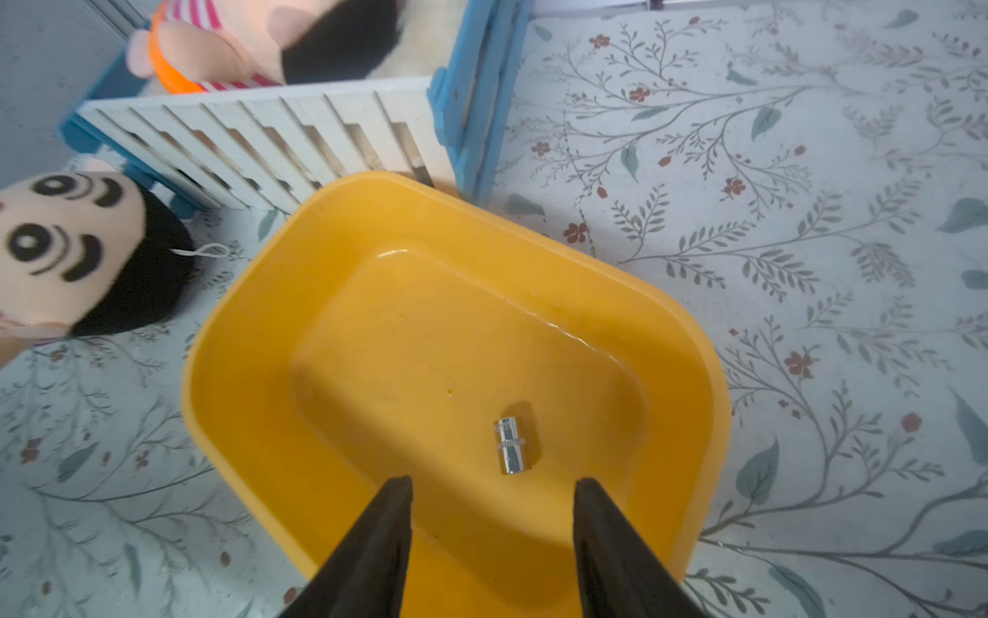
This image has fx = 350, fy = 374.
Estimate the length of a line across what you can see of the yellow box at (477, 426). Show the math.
Physical size ≈ 24.8 cm
Edge pixels: (210, 317), (703, 519)
Apparent size = √((703 - 210)² + (519 - 317)²) = 533 px
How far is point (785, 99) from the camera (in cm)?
25.3
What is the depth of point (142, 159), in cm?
28.2
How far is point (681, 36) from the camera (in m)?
0.298
